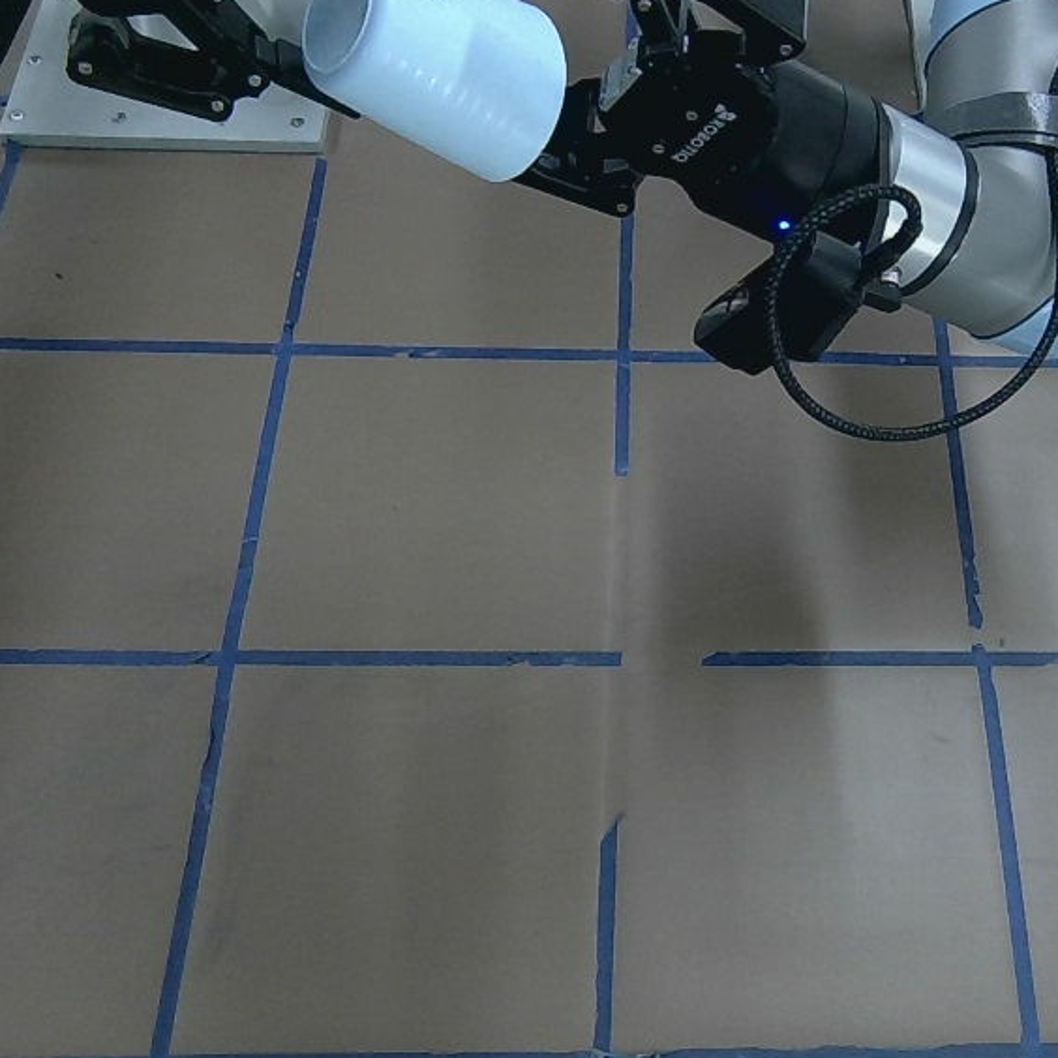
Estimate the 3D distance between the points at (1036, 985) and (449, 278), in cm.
63.9
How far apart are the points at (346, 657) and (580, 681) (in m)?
0.153
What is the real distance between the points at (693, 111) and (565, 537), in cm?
43.0
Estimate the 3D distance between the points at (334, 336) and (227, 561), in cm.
19.2
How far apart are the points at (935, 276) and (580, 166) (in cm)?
16.6
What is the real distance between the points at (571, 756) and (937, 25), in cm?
48.3
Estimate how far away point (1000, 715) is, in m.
0.844
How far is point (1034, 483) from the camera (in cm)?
93.7
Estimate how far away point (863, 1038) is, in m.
0.743
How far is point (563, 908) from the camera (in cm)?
77.0
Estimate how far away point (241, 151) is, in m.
1.048
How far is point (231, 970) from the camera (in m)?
0.744
